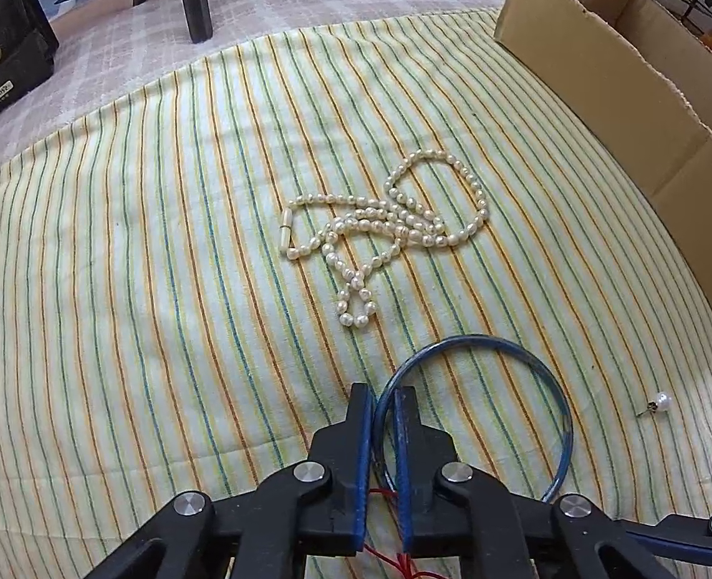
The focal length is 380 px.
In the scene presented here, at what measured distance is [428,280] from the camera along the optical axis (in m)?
0.134

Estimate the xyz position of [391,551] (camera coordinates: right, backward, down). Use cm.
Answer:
(1.0, -9.7, 8.0)

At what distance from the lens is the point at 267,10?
0.697 feet

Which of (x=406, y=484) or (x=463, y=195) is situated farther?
(x=463, y=195)

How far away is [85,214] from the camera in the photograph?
0.454 ft

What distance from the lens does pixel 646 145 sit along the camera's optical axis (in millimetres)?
142

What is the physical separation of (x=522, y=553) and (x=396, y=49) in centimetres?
23.0

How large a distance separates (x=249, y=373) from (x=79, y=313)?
7.7cm

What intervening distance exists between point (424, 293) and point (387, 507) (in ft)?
0.237

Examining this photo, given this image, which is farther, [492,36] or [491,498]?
[492,36]

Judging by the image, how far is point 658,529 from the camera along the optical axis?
3.41 inches

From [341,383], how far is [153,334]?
0.068 m

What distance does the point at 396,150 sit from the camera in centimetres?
15.7

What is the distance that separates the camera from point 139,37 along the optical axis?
0.204 m

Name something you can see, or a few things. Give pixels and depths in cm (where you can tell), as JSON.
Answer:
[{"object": "blue bangle", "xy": [563, 405]}, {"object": "open cardboard box", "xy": [659, 125], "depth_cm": 12.8}, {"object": "striped cloth", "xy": [129, 281], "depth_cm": 12.7}, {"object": "pearl necklace", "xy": [398, 218]}]

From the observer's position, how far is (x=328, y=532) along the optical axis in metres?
0.064

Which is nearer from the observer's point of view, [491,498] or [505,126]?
[491,498]

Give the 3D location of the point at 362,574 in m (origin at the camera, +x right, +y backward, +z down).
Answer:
(0.001, -0.094, 0.087)
